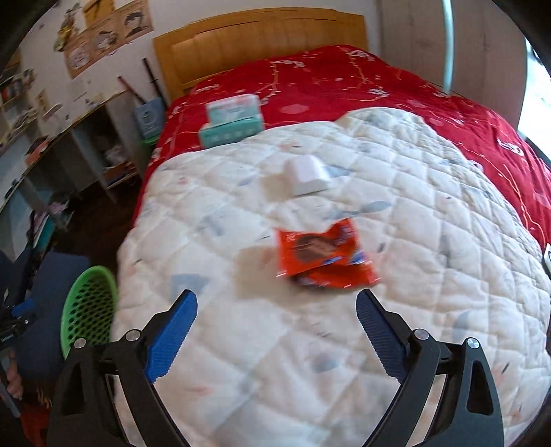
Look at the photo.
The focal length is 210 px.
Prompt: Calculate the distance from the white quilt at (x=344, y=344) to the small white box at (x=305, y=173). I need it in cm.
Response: approx 22.4 cm

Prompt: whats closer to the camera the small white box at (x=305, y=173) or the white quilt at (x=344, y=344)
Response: It looks like the white quilt is nearer.

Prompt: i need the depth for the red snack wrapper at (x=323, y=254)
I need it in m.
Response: It's 0.207 m away.

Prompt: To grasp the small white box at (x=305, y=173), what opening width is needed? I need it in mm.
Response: Probably around 63 mm.

